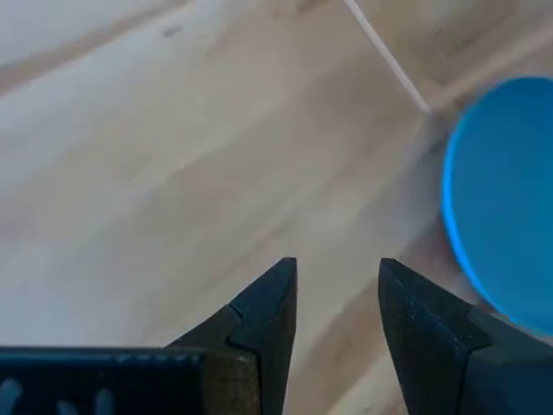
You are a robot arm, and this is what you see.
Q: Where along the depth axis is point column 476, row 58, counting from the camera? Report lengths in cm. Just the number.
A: 30.4
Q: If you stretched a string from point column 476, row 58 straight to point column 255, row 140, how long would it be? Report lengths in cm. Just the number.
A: 20.9
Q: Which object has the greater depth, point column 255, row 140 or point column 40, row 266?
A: point column 255, row 140
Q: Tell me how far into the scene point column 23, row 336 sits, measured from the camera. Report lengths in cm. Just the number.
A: 20.7
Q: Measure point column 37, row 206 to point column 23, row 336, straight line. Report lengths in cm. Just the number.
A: 6.9
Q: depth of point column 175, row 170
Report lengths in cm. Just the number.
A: 23.6
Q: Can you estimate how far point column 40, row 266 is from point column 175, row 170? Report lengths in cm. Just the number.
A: 8.9
